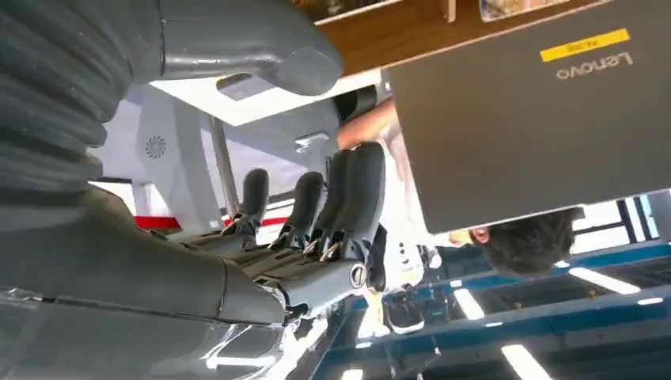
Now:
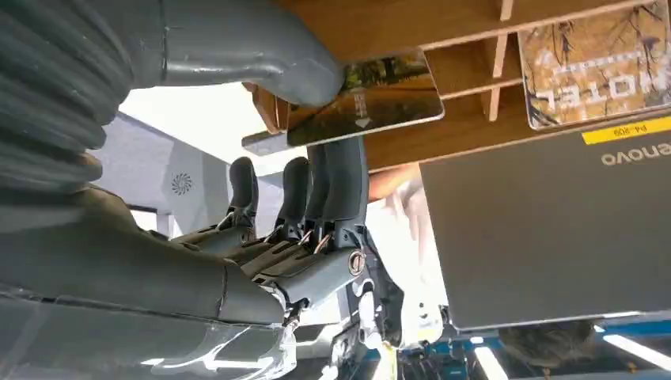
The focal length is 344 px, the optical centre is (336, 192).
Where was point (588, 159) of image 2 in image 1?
[545, 75]
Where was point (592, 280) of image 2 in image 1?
[546, 182]
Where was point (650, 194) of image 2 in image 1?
[598, 103]
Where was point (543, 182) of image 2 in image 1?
[505, 99]
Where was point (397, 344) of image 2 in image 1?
[382, 289]
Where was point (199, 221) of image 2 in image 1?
[178, 185]
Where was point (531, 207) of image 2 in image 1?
[494, 122]
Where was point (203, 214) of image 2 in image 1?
[181, 176]
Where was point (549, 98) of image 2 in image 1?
out of view
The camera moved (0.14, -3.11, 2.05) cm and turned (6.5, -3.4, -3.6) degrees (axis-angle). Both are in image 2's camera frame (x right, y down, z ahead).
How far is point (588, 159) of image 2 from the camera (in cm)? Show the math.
Match in image 1: (545, 75)
Lens distortion: small
Corrected for the turn = (545, 75) rotated by (-6.5, 3.4, 3.6) degrees = (573, 127)
Disparity in y = 127 - 159 = -32 px
Pixels from centre = 127 - 192 = -65 px
Depth = (focal length × move down - pixels from centre × move ahead) / disparity = (344 × (-3.11) - (-65) × 2.05) / (-32) = (-1069.84 - (-133.25)) / (-32) = -936.59 / (-32) = 29.3 cm
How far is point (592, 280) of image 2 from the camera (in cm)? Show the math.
Match in image 1: (546, 182)
Lens distortion: small
Corrected for the turn = (546, 182) rotated by (-6.5, 3.4, 3.6) degrees = (575, 236)
Disparity in y = 236 - 280 = -44 px
Pixels from centre = 236 - 192 = 44 px
Depth = (focal length × move down - pixels from centre × move ahead) / disparity = (344 × (-3.11) - 44 × 2.05) / (-44) = (-1069.84 - 90.2) / (-44) = -1160.04 / (-44) = 26.4 cm
